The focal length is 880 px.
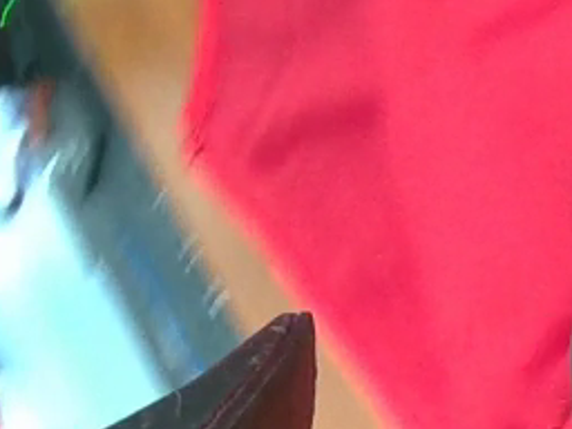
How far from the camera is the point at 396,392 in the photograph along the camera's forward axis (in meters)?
0.311

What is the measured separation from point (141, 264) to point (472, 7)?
30.4 centimetres

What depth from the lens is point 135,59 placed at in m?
0.445

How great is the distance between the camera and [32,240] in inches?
26.63

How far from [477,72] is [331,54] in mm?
71

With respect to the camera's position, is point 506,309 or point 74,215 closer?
point 506,309

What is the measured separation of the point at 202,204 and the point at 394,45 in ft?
0.587

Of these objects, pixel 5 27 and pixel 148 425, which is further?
pixel 5 27

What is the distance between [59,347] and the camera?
0.688 metres

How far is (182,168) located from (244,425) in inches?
13.17

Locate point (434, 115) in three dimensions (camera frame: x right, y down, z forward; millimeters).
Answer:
(44, -30, 259)

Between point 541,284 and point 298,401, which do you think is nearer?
point 298,401

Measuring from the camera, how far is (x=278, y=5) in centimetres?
31.9

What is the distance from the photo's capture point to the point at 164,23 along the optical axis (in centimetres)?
40.8

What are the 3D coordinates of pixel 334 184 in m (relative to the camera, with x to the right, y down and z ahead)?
(0.018, -0.011, 0.316)

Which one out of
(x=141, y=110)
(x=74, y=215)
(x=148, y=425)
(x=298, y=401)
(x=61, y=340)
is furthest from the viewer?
(x=61, y=340)

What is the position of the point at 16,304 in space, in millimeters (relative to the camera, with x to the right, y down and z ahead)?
(-217, 75, 772)

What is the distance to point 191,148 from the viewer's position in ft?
1.324

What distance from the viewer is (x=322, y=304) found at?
343 mm

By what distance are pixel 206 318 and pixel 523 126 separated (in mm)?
253

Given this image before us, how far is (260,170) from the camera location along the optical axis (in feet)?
1.187

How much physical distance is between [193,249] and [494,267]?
0.219 metres

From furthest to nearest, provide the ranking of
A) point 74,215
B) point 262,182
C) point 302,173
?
point 74,215 → point 262,182 → point 302,173
